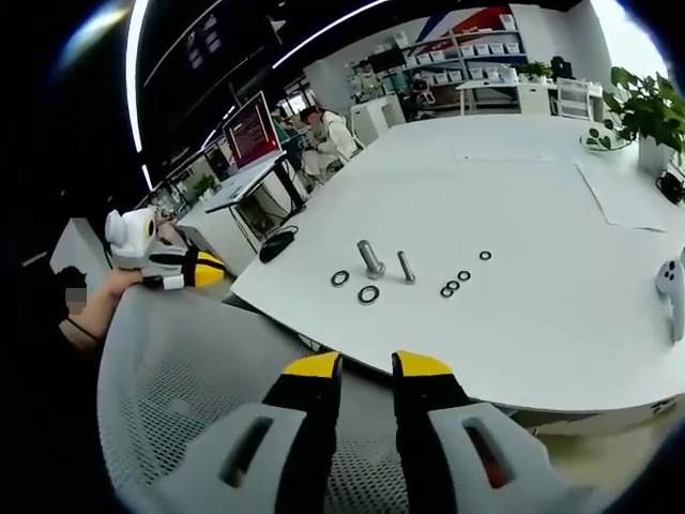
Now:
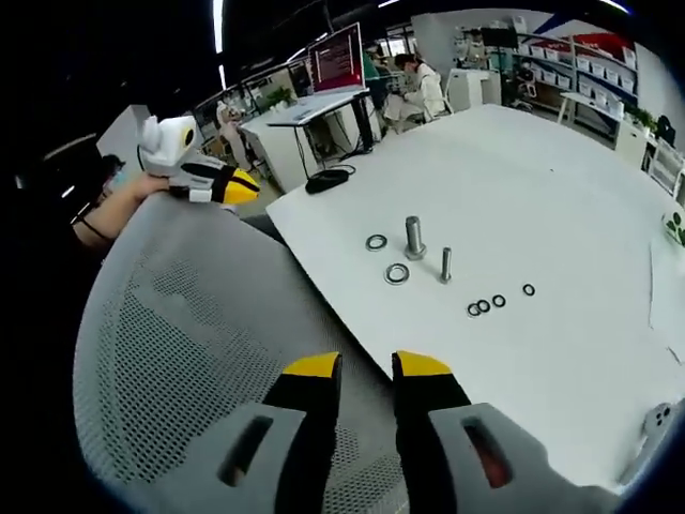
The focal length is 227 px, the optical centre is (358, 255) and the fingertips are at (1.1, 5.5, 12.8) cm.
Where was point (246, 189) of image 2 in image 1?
[213, 268]
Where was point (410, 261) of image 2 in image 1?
[375, 281]
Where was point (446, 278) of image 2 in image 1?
[412, 279]
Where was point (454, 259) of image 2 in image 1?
[409, 259]
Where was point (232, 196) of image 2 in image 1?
[202, 278]
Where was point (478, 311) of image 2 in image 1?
[451, 291]
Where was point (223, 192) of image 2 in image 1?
[193, 275]
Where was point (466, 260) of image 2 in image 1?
[421, 258]
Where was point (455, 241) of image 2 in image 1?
[406, 248]
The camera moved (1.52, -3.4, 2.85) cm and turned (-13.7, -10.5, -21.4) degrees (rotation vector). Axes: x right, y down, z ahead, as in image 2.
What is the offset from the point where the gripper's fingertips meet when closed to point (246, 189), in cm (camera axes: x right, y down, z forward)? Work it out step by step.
Match in image 1: (213, 268)
Lens distortion: too large to triangulate
Depth: about 27.8 cm
Right of the camera: about -15.5 cm
Down from the camera: about -9.2 cm
Offset = (right, down, depth) - fingertips = (-15.5, -9.2, 27.8) - (1.1, 5.5, 12.8) = (-16.6, -14.7, 15.0) cm
Between the fingers? no
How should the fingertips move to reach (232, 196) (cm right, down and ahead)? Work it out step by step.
Match in image 1: (202, 278)
Lens distortion: too large to triangulate
Depth: about 26.5 cm
Right of the camera: about -17.0 cm
Down from the camera: about -7.9 cm
Offset = (right, down, depth) - fingertips = (-17.0, -7.9, 26.5) - (1.1, 5.5, 12.8) = (-18.1, -13.4, 13.7) cm
Between the fingers? no
